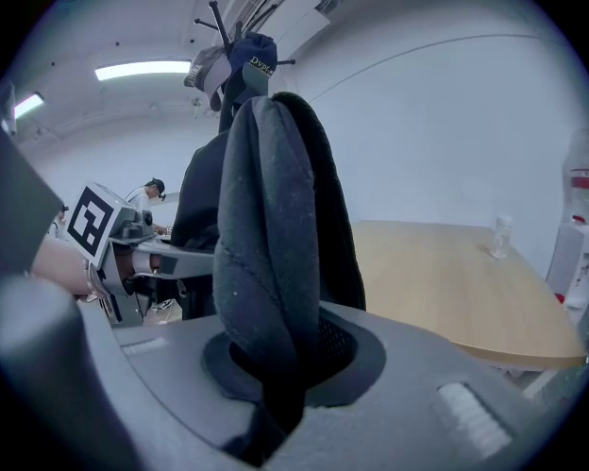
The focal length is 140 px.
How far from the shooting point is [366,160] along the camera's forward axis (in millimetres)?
1024

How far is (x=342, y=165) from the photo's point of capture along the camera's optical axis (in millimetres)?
1212

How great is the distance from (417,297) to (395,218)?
0.840 meters

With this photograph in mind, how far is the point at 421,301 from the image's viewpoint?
1.030 ft

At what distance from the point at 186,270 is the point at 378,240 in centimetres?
87.8

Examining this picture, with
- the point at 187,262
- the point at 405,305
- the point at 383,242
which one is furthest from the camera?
the point at 383,242

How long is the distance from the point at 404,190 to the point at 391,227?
0.312 meters

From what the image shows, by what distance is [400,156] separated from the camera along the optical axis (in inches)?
31.84

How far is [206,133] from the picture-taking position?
7.104 feet

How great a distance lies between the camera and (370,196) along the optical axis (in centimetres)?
109.4

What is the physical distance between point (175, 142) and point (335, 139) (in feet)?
9.267

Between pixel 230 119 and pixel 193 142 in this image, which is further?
pixel 193 142

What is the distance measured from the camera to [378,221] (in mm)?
1091

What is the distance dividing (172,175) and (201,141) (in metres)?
0.859

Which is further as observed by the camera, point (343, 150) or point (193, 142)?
point (193, 142)

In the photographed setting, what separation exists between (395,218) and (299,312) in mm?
1215

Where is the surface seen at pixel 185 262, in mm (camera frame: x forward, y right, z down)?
(131, -117, 30)

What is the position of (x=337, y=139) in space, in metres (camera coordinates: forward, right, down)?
(1.158, 0.407, -0.914)

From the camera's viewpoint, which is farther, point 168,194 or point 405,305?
point 168,194

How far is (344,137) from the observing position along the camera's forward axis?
3.598 feet

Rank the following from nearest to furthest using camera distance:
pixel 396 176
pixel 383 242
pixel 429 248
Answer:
pixel 429 248 < pixel 383 242 < pixel 396 176

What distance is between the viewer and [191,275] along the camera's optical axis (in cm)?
13.8

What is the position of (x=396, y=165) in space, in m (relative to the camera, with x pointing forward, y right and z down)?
(0.854, 0.765, -0.517)
